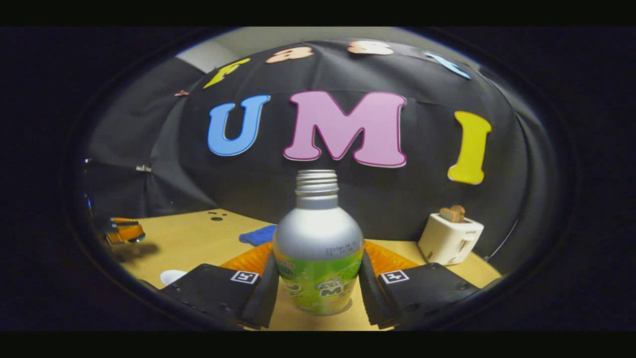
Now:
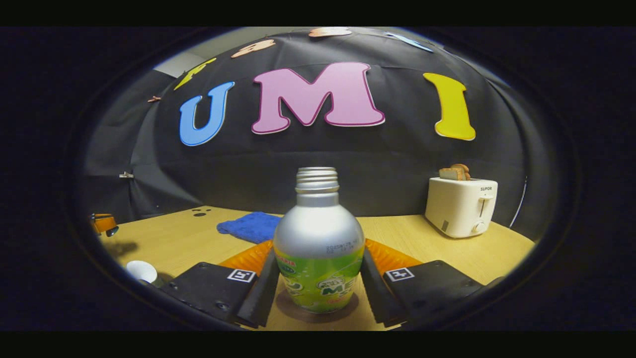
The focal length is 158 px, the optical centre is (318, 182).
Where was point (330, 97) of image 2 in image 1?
[362, 133]
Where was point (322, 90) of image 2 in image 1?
[356, 125]
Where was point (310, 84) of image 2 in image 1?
[346, 116]
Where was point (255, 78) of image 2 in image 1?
[292, 97]
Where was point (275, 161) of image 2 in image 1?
hidden
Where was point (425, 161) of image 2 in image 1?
[430, 200]
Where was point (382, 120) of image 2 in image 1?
[403, 163]
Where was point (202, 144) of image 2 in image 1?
[231, 156]
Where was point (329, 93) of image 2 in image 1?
[361, 129]
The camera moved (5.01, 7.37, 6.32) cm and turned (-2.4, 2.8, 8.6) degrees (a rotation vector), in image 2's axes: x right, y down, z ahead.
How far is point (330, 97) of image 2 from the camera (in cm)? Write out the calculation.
In image 1: (362, 133)
Lens distortion: too large to triangulate
Depth ~ 41.1 cm
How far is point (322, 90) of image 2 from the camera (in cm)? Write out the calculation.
In image 1: (356, 125)
Lens distortion: too large to triangulate
Depth ~ 41.0 cm
